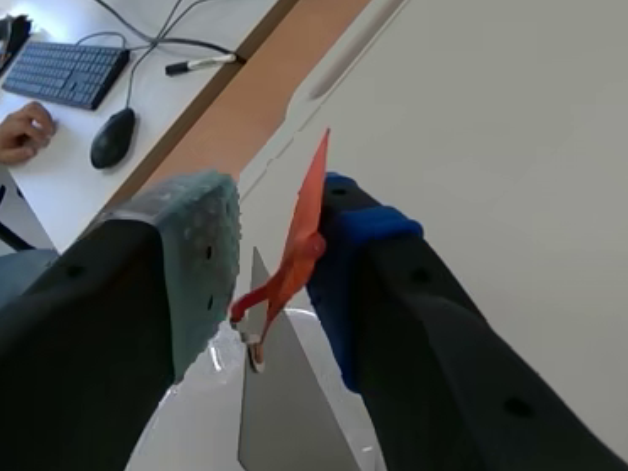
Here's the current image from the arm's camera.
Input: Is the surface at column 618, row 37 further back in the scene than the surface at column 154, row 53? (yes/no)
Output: No
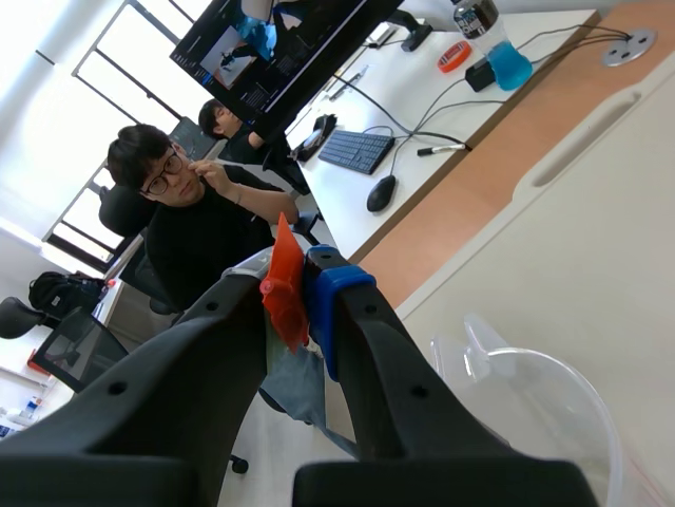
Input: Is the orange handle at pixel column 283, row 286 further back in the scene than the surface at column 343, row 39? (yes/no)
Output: No
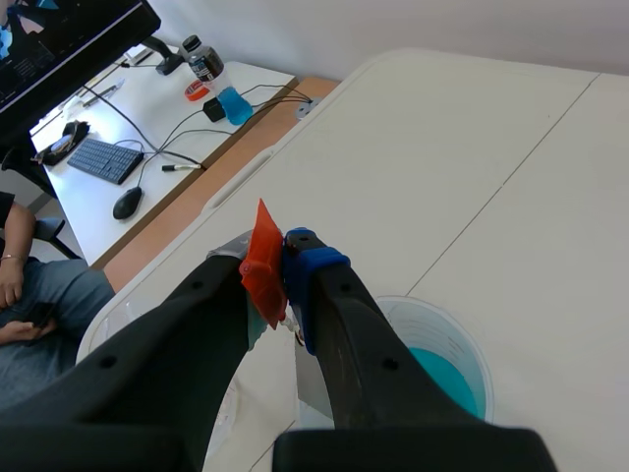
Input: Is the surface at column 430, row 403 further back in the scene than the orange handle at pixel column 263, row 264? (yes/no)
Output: No
